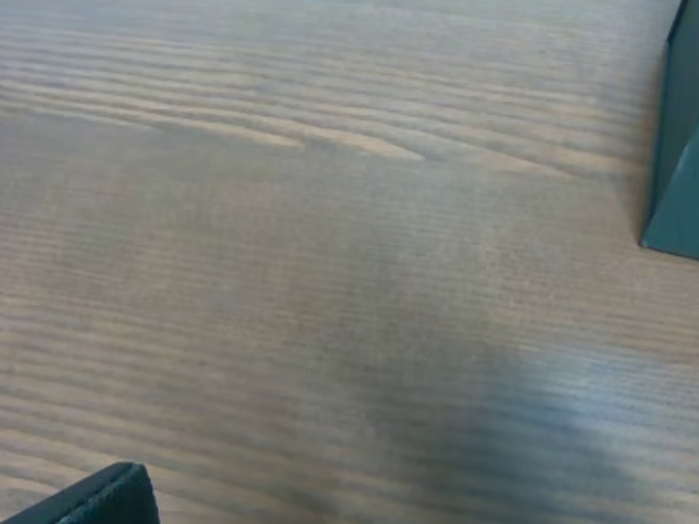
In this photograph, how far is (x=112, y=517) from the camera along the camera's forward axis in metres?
0.089

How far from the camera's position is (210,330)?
249 mm

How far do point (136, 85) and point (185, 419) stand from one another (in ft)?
0.679

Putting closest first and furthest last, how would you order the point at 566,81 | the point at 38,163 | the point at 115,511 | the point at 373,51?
the point at 115,511 → the point at 38,163 → the point at 566,81 → the point at 373,51

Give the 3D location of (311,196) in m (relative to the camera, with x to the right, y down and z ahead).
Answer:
(-0.016, -0.030, 0.293)

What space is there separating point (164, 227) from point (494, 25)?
0.782ft

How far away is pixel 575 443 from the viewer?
0.683ft

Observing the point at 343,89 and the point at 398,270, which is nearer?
the point at 398,270

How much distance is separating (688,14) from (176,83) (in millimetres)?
280

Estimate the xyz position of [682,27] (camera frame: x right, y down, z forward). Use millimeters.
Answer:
(180, -127, 313)

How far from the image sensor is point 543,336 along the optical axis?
238mm

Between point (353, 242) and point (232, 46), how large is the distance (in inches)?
6.70

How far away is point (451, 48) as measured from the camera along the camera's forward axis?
367mm

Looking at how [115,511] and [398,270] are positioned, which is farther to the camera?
[398,270]

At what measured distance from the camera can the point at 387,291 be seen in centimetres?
25.6

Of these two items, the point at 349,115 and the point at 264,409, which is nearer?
the point at 264,409

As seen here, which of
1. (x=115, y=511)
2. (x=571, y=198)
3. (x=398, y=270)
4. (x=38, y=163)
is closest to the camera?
(x=115, y=511)

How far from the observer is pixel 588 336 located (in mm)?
236

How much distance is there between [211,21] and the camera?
0.393 m

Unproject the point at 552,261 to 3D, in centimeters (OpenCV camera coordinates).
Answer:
(9.0, 0.0, 26.1)

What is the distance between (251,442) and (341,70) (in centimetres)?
22.2

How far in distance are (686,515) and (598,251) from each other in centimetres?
11.6

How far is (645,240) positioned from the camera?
0.258 m
